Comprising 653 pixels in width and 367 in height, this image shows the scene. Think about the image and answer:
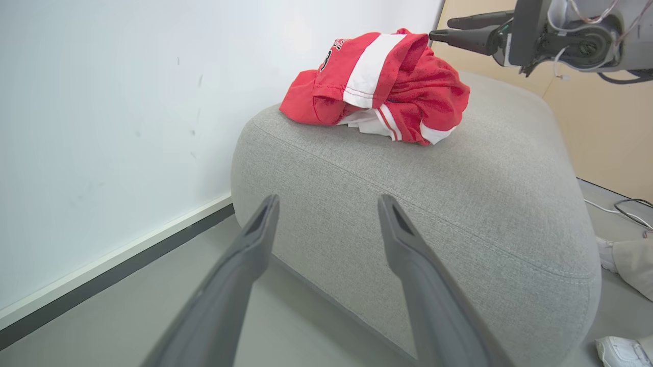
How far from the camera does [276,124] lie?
0.392 m

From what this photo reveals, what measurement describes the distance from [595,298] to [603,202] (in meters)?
1.235

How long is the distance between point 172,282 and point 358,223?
0.412m

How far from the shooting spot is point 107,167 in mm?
385

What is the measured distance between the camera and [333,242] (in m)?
0.351

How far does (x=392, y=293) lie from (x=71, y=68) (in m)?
0.512

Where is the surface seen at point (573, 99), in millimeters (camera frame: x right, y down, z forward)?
(1066, -409, 1019)

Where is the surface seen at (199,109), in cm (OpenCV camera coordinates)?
(-24.8, -16.4, 47.4)

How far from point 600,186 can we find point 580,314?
1388 millimetres

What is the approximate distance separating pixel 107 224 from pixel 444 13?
4.239 ft

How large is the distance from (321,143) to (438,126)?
16.0 centimetres

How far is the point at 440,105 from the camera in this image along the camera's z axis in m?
0.325

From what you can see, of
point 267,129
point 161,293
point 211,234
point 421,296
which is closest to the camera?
point 421,296

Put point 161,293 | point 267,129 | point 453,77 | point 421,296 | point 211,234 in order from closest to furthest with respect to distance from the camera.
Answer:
point 421,296 < point 453,77 < point 267,129 < point 161,293 < point 211,234

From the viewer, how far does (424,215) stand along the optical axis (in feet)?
0.964

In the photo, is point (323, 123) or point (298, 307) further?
point (298, 307)

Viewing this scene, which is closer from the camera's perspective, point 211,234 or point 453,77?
point 453,77

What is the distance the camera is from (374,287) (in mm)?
340

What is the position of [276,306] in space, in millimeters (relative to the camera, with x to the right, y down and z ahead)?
(-101, 224, 487)

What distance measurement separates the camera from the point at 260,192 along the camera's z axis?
0.401 m

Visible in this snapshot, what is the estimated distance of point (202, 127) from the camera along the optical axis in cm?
49.7

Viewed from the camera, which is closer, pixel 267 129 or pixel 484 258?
pixel 484 258

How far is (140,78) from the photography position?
1.211 feet
